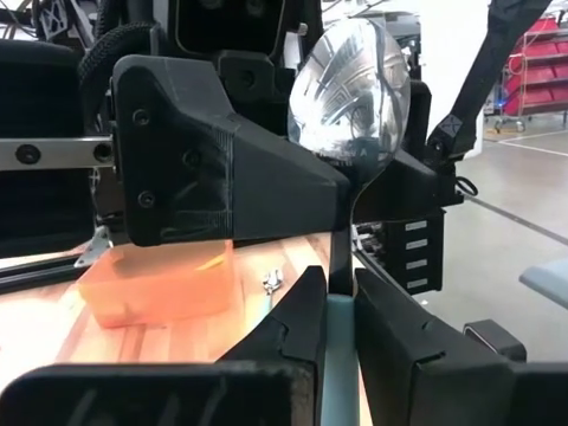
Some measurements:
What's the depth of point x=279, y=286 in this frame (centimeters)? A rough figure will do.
54
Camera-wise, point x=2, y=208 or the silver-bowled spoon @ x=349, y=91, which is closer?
silver-bowled spoon @ x=349, y=91
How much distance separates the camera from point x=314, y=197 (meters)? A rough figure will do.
0.09
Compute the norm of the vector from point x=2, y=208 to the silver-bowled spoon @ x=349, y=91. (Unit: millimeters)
109
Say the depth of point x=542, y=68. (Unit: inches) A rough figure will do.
183
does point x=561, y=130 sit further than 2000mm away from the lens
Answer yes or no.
Yes
